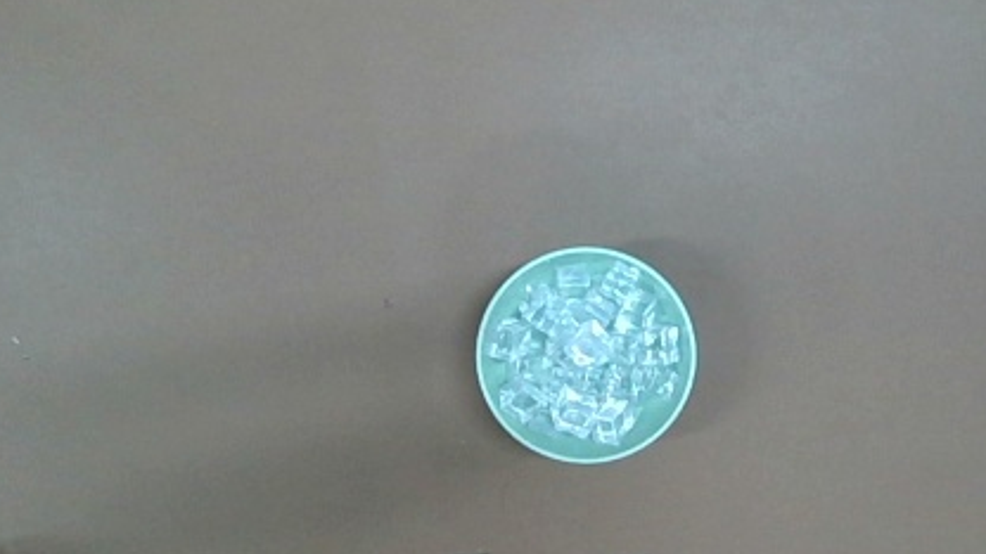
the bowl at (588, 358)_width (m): 0.137
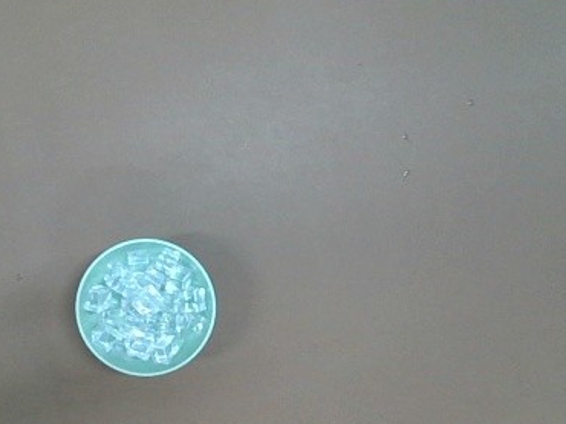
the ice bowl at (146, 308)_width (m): 0.135
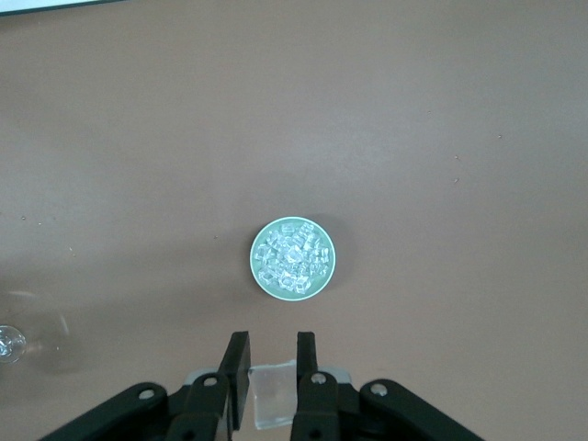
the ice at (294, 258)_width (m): 0.116
